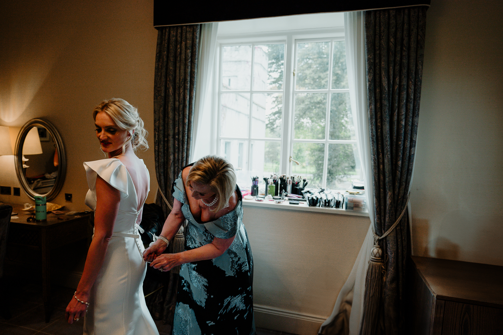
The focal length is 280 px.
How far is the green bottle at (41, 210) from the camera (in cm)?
243.9
